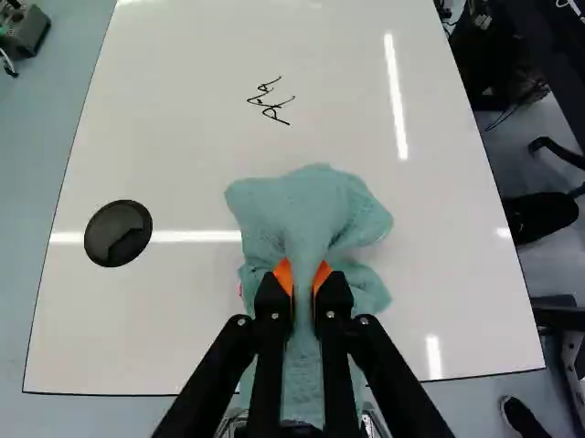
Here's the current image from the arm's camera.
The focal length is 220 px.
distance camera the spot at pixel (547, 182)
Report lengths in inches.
45.8 in
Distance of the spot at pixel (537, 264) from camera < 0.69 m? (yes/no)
No
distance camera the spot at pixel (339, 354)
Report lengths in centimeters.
10.4 cm
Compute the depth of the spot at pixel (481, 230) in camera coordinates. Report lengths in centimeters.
27.7 cm
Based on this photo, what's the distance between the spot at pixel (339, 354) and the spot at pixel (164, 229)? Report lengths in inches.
10.7 in
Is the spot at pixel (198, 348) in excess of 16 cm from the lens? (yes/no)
Yes
